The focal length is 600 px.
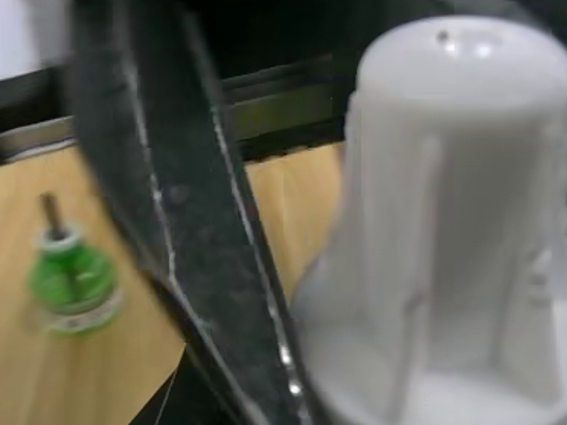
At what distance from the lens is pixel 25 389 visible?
31.7 cm

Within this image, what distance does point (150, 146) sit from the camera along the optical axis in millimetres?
64

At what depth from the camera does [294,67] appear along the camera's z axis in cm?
10.1

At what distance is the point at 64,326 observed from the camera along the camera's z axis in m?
0.35

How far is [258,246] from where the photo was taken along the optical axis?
0.06 metres

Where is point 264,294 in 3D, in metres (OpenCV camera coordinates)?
(-0.002, 0.009, 0.064)

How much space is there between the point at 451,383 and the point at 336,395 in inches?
0.43

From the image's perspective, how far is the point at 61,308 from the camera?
0.34 metres

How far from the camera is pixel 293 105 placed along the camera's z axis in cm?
10.5

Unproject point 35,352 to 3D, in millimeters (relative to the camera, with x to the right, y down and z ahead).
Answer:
(-134, 76, 339)

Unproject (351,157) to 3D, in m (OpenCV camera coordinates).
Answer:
(0.006, -0.005, 0.058)

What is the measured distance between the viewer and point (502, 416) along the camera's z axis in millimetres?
51

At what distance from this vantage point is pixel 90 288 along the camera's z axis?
0.34 m
